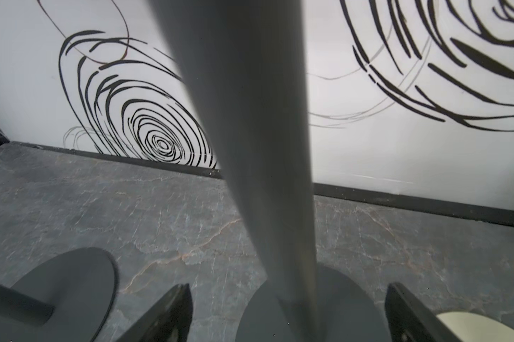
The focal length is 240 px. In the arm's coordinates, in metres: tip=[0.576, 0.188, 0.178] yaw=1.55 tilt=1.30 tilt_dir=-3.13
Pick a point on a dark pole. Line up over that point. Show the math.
Dark pole: at (37, 311)
Going straight down, the gripper lands: below the picture
Error right in the picture ~ -0.271 m
Error up in the picture ~ 0.042 m
Picture right, in the arm's axes = (cos(yaw), sin(yaw)) = (cos(1.55), sin(1.55)) = (0.021, 1.000)
Picture up, in the arm's axes = (-sin(yaw), cos(yaw)) = (-1.000, 0.021)
Move = error right * picture right + error up * picture up = -0.271 * (0.021, 1.000) + 0.042 * (-1.000, 0.021) = (-0.048, -0.270) m
New position = tip + move = (0.576, 0.188) + (-0.048, -0.270) = (0.528, -0.082) m
Length of the move = sqrt((-0.048)**2 + (-0.270)**2) = 0.274 m
Lined up before moving (within 0.02 m)? 0.274 >= 0.02, so no
